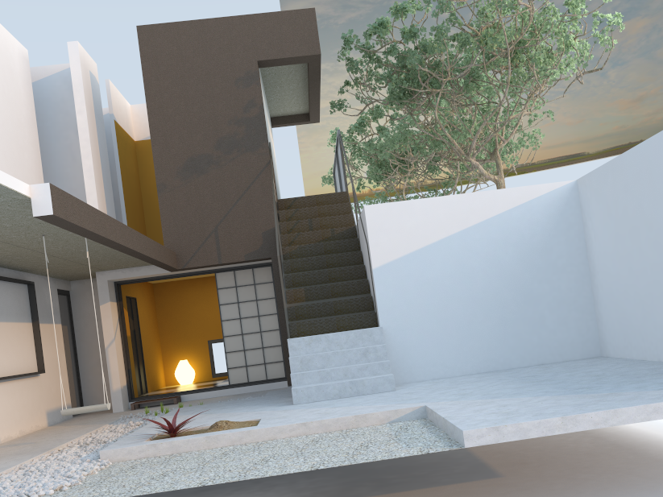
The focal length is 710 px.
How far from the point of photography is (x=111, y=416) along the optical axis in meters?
10.4

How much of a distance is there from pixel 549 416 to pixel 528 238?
4432 millimetres

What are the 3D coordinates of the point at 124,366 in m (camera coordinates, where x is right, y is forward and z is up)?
(-3.29, 11.33, -1.89)

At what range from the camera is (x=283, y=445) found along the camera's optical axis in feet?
18.8

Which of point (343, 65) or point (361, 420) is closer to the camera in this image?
point (361, 420)

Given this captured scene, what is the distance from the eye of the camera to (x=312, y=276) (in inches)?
381

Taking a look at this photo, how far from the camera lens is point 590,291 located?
28.9 ft

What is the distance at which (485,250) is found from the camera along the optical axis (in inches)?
348

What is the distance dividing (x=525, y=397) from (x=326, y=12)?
66.8ft

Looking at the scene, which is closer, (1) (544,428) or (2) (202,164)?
(1) (544,428)

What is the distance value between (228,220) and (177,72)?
2.38m

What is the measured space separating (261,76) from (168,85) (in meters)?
1.83

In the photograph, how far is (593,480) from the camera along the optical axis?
18.8 ft

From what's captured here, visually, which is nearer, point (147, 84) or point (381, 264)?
point (381, 264)

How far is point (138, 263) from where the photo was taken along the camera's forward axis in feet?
35.3

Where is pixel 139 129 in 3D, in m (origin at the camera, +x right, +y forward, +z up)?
(-3.82, 14.64, 2.36)

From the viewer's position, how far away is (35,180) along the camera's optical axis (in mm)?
11105

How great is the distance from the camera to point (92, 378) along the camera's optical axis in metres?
11.8

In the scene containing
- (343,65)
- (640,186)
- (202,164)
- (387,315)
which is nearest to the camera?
(640,186)

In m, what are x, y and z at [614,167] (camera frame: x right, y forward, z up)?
(3.14, 7.87, 0.89)

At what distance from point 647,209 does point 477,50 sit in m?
5.41

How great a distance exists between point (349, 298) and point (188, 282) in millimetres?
5801

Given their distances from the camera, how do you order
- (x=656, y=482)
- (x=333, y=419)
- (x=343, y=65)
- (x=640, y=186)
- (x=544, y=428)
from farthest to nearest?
(x=343, y=65) > (x=640, y=186) > (x=333, y=419) > (x=656, y=482) > (x=544, y=428)
